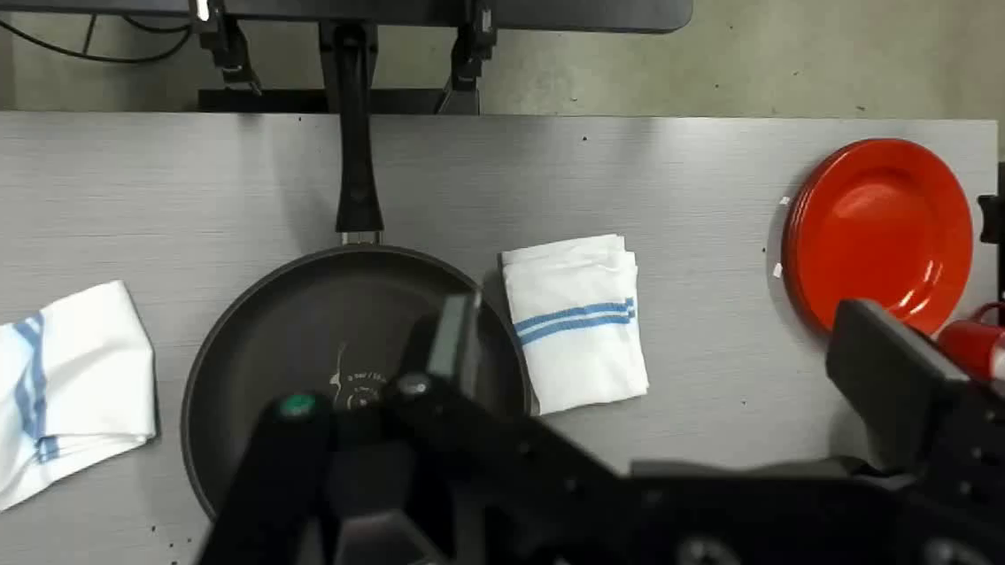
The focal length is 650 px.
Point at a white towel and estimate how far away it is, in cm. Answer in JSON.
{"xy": [57, 368], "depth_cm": 57.6}
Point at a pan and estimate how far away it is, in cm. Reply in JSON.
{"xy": [313, 331], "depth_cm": 62.4}
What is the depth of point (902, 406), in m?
0.132
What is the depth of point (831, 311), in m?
0.767
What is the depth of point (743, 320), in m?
0.754
